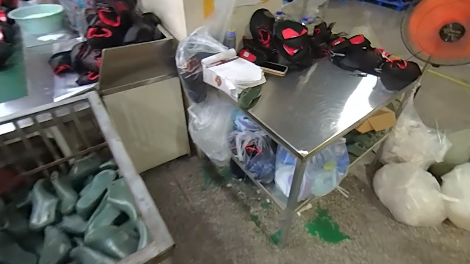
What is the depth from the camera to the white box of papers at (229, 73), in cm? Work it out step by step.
Opposite edges: (208, 57), (257, 88)
Physical size parallel to the image plane ≈ 27.9 cm
Apparent size = √((257 − 208)² + (88 − 57)²) = 58 px
Focal length ≈ 250 px
Depth = focal length × physical size ÷ apparent size = 250 × 27.9 ÷ 58 = 120.3 cm
